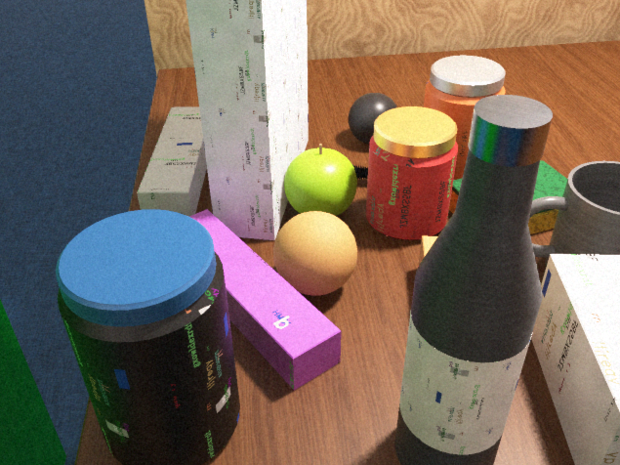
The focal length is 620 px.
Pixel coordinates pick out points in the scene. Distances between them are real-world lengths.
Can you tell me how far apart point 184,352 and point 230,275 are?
157 mm

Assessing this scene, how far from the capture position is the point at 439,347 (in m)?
0.300

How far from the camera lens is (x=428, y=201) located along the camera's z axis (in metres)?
0.524

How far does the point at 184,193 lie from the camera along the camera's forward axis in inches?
21.99

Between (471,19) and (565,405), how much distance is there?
0.692 m

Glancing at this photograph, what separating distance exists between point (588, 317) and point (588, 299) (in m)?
0.016

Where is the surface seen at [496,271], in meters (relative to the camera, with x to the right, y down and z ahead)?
(0.081, 0.017, 0.273)

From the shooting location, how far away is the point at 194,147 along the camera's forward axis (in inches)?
24.52

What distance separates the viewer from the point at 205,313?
315 millimetres

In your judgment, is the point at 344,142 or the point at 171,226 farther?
the point at 344,142

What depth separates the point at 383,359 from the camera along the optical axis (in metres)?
0.447

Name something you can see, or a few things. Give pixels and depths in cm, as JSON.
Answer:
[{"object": "bottle", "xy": [475, 305], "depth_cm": 28.0}, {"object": "jar", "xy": [411, 172], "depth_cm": 50.5}, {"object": "box", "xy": [612, 370], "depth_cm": 34.3}, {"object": "mug", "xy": [606, 226], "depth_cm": 45.4}]

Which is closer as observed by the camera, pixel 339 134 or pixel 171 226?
pixel 171 226

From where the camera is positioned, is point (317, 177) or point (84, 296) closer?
point (84, 296)

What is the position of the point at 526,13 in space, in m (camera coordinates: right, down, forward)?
(0.326, -0.331, 0.935)

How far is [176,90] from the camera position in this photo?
817mm

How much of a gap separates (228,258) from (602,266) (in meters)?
0.266

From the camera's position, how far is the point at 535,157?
248 millimetres
